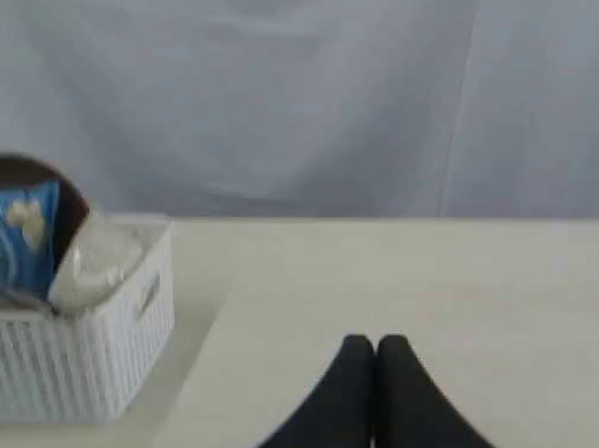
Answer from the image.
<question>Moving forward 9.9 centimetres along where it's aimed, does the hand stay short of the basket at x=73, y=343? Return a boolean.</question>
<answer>true</answer>
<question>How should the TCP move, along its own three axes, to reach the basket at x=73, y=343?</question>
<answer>17.9 centimetres left, 12.1 centimetres down, 22.1 centimetres forward</answer>
